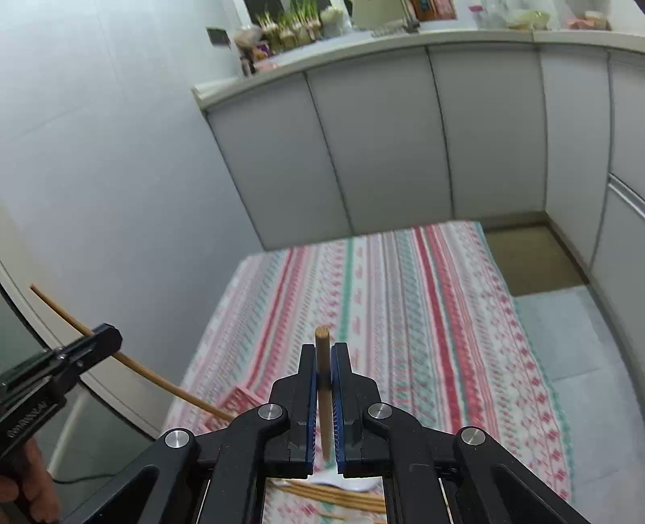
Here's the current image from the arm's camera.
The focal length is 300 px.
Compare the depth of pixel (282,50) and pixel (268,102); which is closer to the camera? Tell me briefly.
Pixel (268,102), by the look of it.
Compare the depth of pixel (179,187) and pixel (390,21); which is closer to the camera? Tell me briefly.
Pixel (179,187), by the look of it.
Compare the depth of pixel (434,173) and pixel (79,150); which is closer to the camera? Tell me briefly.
Pixel (79,150), by the look of it.
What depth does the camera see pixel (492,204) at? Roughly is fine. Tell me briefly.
Approximately 104 cm.
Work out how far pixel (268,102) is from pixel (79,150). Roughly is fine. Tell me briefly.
Looks like 63 cm.
